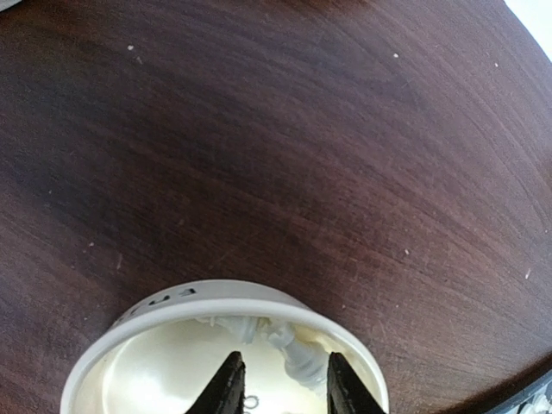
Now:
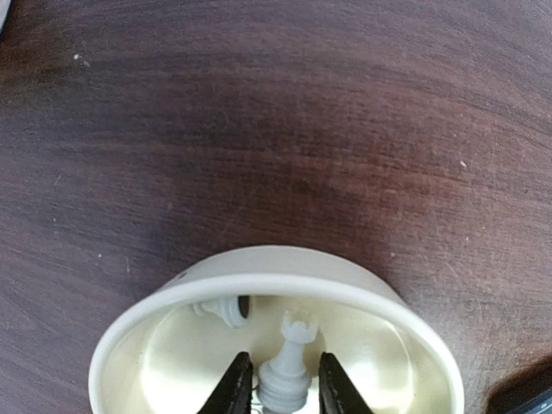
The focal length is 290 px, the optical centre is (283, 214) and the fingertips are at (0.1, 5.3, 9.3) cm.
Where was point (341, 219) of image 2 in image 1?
[314, 271]
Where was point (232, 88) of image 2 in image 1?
[263, 145]
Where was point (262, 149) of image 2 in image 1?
[272, 202]
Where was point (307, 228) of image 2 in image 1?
[288, 272]
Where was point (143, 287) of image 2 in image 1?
[129, 287]
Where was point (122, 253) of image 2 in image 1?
[118, 249]
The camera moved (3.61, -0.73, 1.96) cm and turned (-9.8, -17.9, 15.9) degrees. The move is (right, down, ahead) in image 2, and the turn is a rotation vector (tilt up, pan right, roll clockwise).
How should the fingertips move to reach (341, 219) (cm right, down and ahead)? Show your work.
In image 1: (314, 271)
Lens distortion: small
Corrected for the turn = (314, 271) rotated by (9.8, 17.9, -15.9) degrees = (419, 199)
Parallax in x = 419 − 341 = 78 px
Pixels from centre = 419 − 283 = 136 px
Depth = (focal length × move right − pixels from centre × move ahead) ÷ parallax = (290 × 3.61 − 136 × 1.96) ÷ 78 = (1046.9 − 266.56) ÷ 78 = 780.34 ÷ 78 = 10.0 cm
Right of the camera = (x − centre x) × depth ÷ focal length = (341 − 283) × 10.0 ÷ 290 = 2.0 cm
Down from the camera = (y − centre y) × depth ÷ focal length = (219 − 214) × 10.0 ÷ 290 = 0.2 cm
Offset = (right, down, depth) − fingertips = (2.0, 0.2, 10.0) − (0.1, 5.3, 9.3) = (1.9, -5.1, 0.7) cm
Would the fingertips close on that exact spot? no
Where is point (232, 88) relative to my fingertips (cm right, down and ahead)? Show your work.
In image 1: (263, 145)
Lens distortion: small
Corrected for the turn = (263, 145) rotated by (9.8, 17.9, -15.9) degrees = (328, 84)
Parallax in x = 328 − 232 = 96 px
Pixels from centre = 328 − 283 = 45 px
Depth = (focal length × move right − pixels from centre × move ahead) ÷ parallax = (290 × 3.61 − 45 × 1.96) ÷ 96 = (1046.9 − 88.2) ÷ 96 = 958.7 ÷ 96 = 10.0 cm
Right of the camera ≈ -1.9 cm
Down from the camera ≈ -4.7 cm
Offset = (right, down, depth) − fingertips = (-1.9, -4.7, 10.0) − (0.1, 5.3, 9.3) = (-2.0, -10.0, 0.7) cm
Would the fingertips close on that exact spot? no
